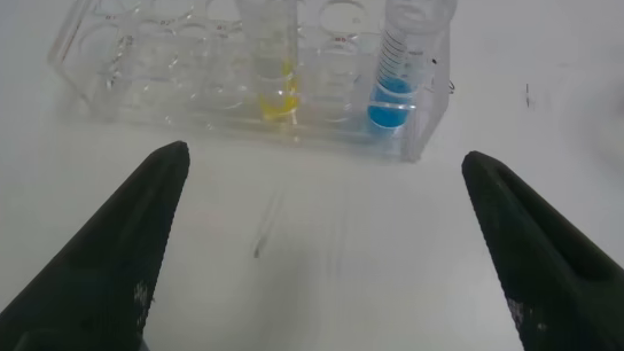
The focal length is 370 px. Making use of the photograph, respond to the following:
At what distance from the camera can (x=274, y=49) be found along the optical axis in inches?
8.08

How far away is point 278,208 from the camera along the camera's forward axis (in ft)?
0.845

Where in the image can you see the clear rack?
(135, 61)

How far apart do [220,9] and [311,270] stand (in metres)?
0.236

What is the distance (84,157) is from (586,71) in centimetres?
39.3

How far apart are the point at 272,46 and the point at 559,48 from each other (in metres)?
0.246

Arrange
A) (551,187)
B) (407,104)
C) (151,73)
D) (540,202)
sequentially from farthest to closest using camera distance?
1. (151,73)
2. (551,187)
3. (407,104)
4. (540,202)

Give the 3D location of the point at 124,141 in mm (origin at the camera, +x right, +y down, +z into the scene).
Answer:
(-142, -26, 275)

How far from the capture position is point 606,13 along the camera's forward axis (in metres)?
0.321

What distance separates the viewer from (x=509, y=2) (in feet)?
1.065

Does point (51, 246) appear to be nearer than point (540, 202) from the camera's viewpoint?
No

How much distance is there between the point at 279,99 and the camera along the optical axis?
24.3 centimetres

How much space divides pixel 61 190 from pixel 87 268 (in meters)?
0.233

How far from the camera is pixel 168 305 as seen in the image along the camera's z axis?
9.19 inches

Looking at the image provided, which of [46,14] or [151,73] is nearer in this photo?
[151,73]

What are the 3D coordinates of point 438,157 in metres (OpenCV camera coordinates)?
(0.091, -0.013, 0.272)

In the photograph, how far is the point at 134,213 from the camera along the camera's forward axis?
3.33 inches

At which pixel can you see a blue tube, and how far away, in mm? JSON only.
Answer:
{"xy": [406, 51], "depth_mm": 187}

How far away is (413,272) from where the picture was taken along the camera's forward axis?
9.55 inches
